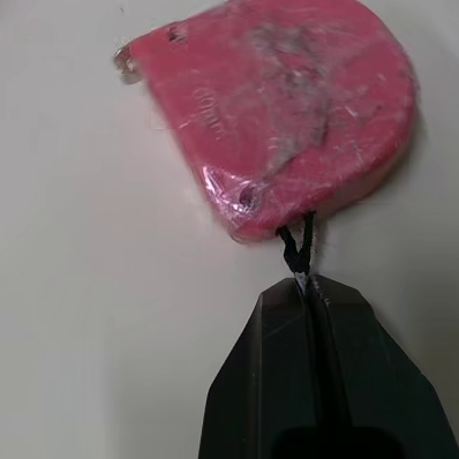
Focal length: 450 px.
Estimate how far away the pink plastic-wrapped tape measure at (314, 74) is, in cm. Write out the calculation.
True size ≈ 5.9 cm
Edges: (185, 161), (386, 27)
Size in pixels = √((386 - 185)² + (161 - 27)²) = 242 px
Depth = focal length × true size / size in pixels = 450 × 5.9 / 242 = 11.0 cm
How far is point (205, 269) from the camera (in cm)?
10.1
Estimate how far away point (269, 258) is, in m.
0.101
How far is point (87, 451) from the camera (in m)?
0.091
